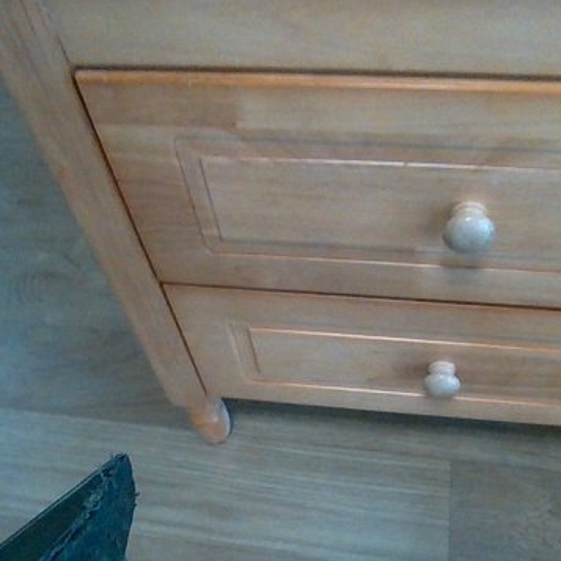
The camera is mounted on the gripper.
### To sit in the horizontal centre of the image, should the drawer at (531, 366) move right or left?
left

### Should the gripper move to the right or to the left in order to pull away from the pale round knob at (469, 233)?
left

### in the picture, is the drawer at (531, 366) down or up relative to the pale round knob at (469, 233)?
down

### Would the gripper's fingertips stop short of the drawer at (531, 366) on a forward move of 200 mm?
yes

